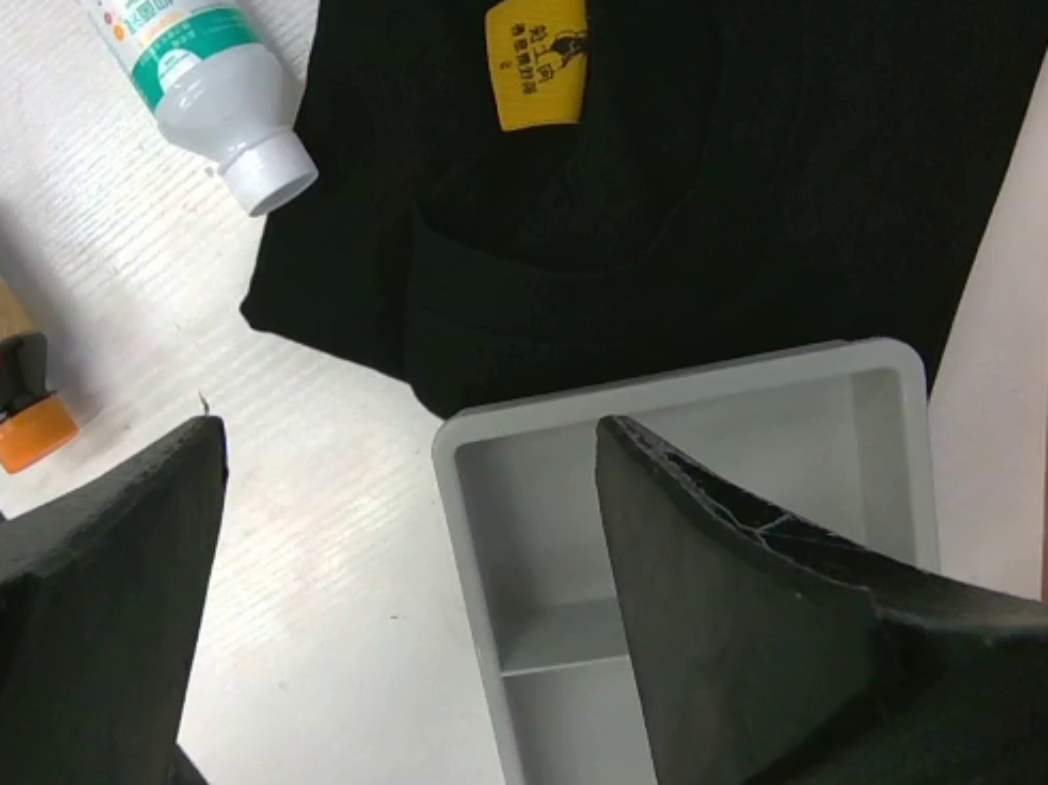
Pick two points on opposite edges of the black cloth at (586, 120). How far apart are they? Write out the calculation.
True span ~ 23.9 cm
Edge pixels: (297, 120), (1023, 120)
Span in pixels = 1023 - 297 = 726 px
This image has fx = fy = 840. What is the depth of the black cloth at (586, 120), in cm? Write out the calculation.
Depth = focal length * true span / span in pixels = 840 * 23.9 / 726 = 27.7 cm
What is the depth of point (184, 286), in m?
0.314
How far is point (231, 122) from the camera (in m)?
0.268
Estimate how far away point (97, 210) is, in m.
0.314
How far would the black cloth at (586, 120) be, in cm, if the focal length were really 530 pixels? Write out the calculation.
Depth = focal length * true span / span in pixels = 530 * 23.9 / 726 = 17.4 cm
